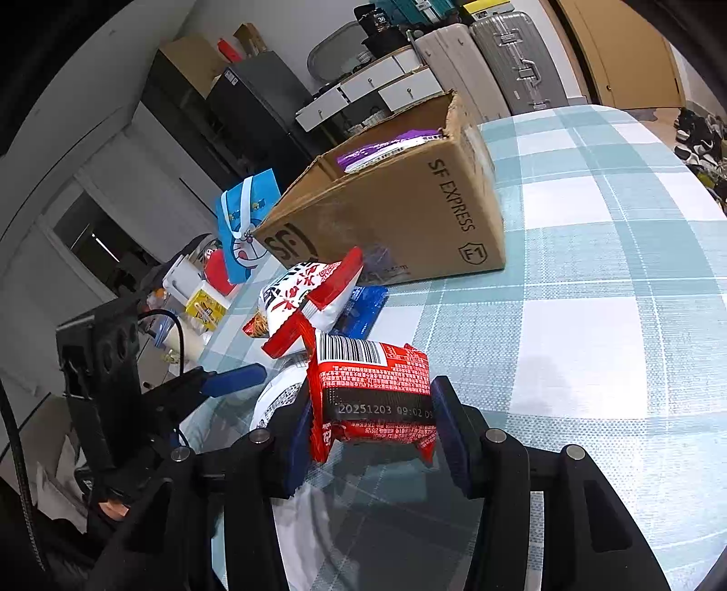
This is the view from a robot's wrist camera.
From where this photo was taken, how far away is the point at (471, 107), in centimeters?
130.1 cm.
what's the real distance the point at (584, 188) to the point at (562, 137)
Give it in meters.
0.157 m.
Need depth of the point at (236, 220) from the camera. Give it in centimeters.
66.9 cm.
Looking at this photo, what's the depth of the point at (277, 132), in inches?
71.0 in.
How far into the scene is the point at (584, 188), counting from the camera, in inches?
7.9 in.
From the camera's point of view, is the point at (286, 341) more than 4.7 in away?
Yes.
